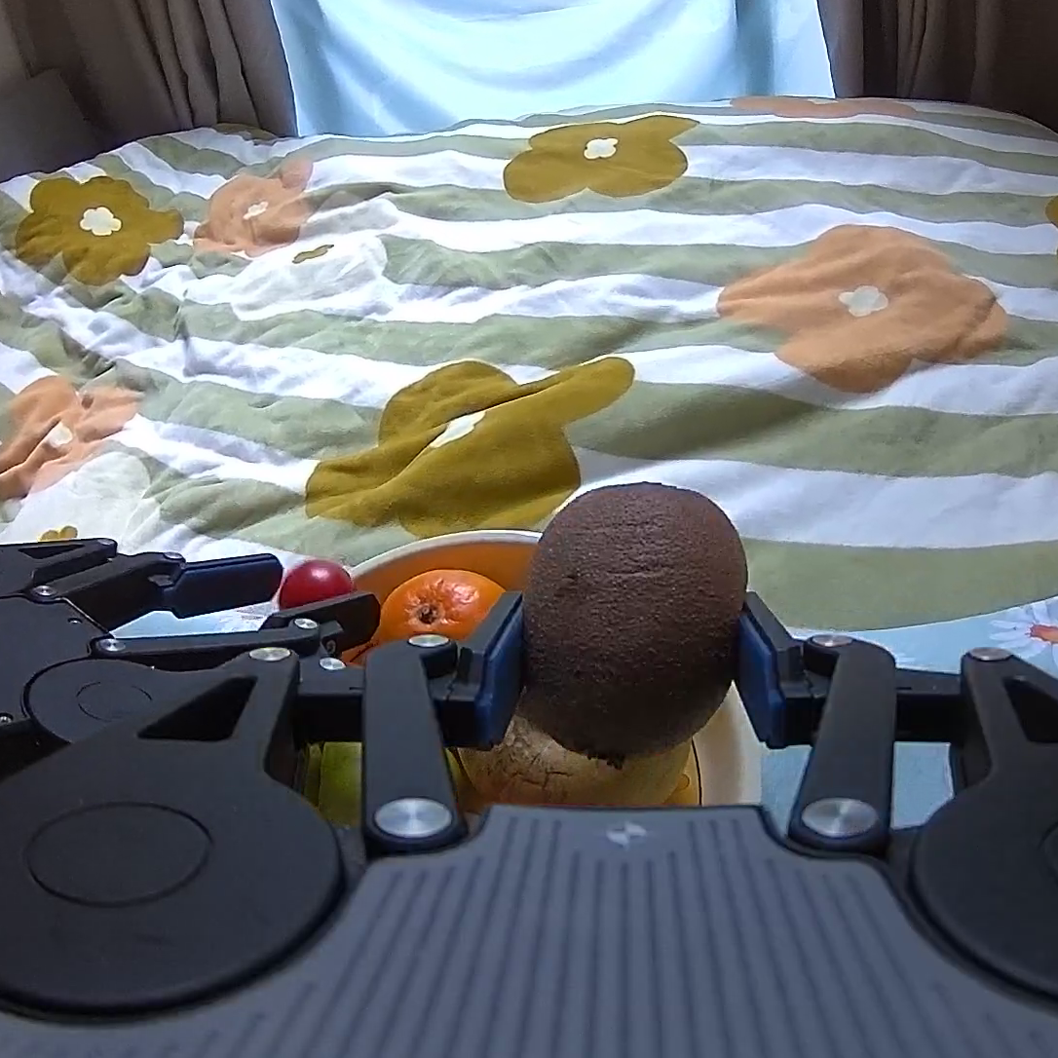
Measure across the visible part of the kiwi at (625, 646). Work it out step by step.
Physical size ≈ 5.3 cm
Endpoints: (608, 762), (651, 484)
Apparent size = sqrt((651 - 608)^2 + (762 - 484)^2) = 281 px
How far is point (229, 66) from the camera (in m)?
1.226
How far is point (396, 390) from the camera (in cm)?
70.9
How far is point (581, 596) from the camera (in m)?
0.123
